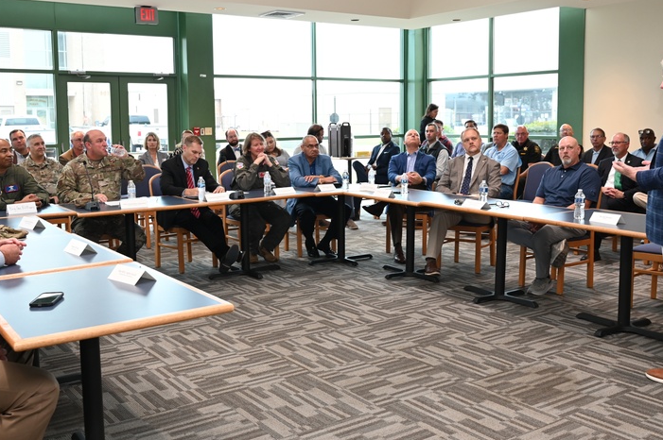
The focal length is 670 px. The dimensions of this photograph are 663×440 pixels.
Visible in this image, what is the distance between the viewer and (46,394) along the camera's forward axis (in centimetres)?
232

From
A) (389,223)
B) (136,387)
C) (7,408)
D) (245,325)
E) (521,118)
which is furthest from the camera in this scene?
(521,118)

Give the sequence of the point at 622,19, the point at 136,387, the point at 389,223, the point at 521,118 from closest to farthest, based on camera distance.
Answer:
the point at 136,387 → the point at 389,223 → the point at 622,19 → the point at 521,118

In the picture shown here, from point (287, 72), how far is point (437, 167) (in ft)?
16.2

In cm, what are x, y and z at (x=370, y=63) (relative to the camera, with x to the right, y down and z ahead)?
(74, -299, 1256)

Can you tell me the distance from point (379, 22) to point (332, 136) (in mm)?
1884

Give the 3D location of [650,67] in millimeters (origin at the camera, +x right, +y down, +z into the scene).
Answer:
(4230, -2031, 8799)

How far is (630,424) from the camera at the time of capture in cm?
326

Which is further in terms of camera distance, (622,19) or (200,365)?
(622,19)

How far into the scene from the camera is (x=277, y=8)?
28.0 ft

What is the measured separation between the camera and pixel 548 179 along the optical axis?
5951 millimetres

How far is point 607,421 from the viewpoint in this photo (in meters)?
3.29

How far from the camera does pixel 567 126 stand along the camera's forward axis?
8.76 m

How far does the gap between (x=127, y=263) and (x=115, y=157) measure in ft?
11.4

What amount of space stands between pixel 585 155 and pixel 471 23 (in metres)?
4.39

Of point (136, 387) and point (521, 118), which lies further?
point (521, 118)

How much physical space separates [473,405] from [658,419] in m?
0.87

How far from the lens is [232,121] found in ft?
37.0

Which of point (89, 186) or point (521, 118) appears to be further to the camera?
point (521, 118)

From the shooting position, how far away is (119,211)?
209 inches

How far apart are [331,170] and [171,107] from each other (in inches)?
192

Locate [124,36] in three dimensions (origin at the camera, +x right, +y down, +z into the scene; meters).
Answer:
(-3.33, -2.95, 10.49)

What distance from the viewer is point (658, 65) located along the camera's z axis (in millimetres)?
8667
